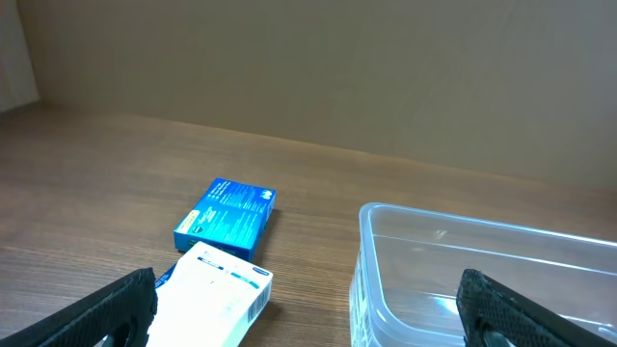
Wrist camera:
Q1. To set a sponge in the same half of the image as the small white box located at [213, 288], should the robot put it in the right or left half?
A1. Left

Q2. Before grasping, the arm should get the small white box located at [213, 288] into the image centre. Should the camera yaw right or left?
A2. Left

